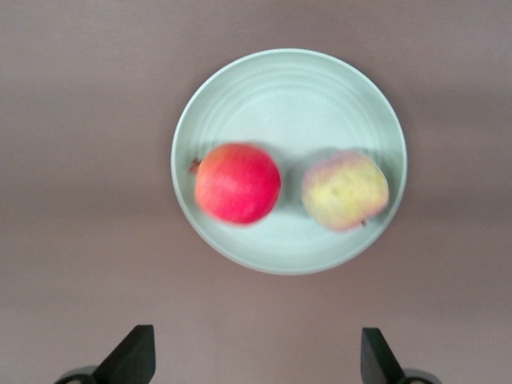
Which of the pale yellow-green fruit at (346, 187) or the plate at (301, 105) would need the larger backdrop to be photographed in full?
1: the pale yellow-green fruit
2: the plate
2
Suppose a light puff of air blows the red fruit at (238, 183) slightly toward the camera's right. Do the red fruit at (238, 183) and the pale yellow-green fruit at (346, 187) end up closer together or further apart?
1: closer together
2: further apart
1
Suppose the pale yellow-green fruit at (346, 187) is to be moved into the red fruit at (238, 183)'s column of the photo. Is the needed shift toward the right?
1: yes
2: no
2
